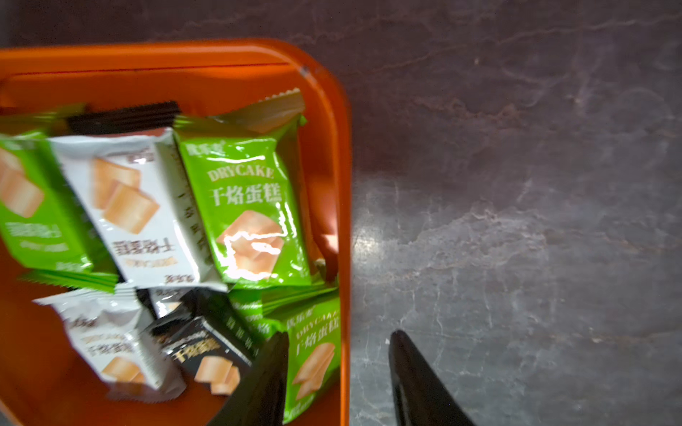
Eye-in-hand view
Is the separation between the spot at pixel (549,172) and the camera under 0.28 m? Yes
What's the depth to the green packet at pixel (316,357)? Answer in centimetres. Depth: 13.7 cm.
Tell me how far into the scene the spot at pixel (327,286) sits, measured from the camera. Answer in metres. About 0.130 m from the camera.
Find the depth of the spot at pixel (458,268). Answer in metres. 0.144 m, roughly.
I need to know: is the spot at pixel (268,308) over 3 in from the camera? Yes
